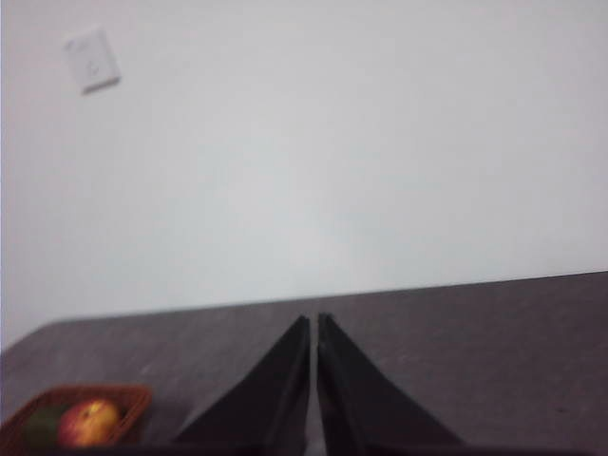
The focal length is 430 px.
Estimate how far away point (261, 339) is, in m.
0.716
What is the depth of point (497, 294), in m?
0.678
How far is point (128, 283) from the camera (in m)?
0.923
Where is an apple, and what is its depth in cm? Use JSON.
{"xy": [87, 425], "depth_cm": 49.8}
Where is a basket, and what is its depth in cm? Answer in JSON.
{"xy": [134, 398], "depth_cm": 55.3}
